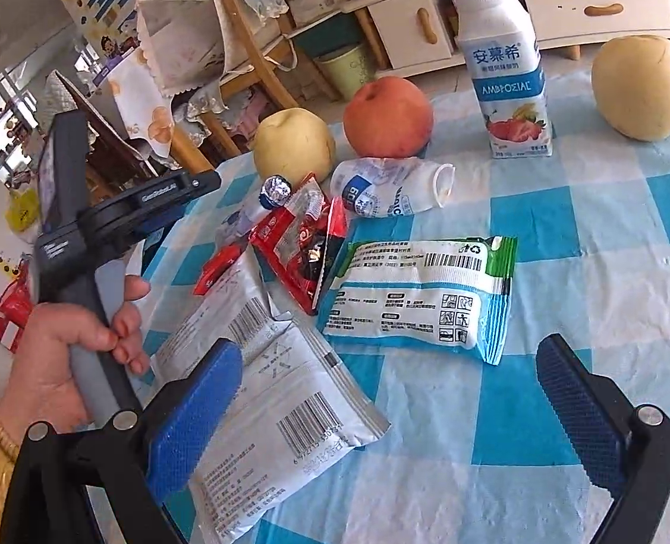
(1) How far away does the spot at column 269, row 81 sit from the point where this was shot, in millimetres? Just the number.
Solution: 1254
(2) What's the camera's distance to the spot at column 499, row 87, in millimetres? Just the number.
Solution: 197
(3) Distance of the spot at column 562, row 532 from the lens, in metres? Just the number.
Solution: 0.103
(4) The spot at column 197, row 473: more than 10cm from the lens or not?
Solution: yep
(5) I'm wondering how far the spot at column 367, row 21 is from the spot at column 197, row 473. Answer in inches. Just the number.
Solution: 56.7
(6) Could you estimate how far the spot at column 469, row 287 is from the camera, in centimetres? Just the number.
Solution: 17.8
